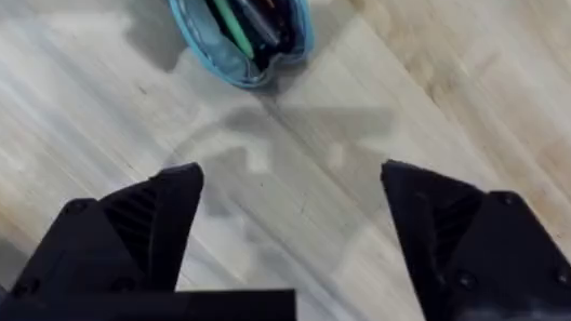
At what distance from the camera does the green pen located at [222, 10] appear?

approximately 336 millimetres

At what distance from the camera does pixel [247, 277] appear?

approximately 429 millimetres

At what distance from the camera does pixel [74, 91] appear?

approximately 379 millimetres

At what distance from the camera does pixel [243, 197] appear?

approximately 414 millimetres

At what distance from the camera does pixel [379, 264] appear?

approximately 443 millimetres

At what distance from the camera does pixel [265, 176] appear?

approximately 413 millimetres

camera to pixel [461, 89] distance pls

approximately 420 millimetres

